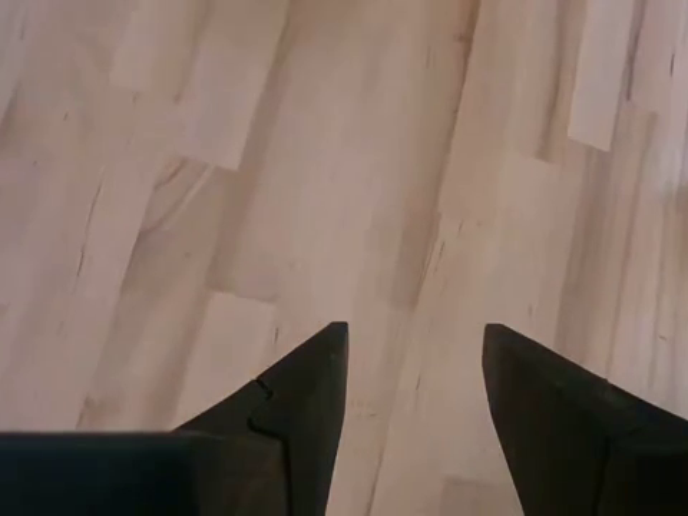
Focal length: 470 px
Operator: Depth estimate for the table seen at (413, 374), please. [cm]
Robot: 31.4
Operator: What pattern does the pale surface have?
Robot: It has staggered wooden strips with visible grain and a few dark streaks.
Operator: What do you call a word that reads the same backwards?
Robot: A palindrome
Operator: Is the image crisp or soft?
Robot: The image is rather soft, with fine details slightly blurred.
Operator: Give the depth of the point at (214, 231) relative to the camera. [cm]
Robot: 30.6
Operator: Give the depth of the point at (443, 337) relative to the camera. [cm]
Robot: 32.1
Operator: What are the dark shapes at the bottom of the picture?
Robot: They appear to be the black fingers of a gripper.
